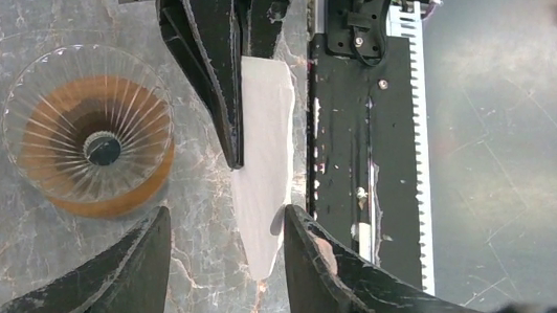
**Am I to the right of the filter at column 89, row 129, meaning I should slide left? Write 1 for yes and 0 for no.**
1

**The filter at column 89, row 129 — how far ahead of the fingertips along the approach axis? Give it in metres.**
approximately 0.13 m

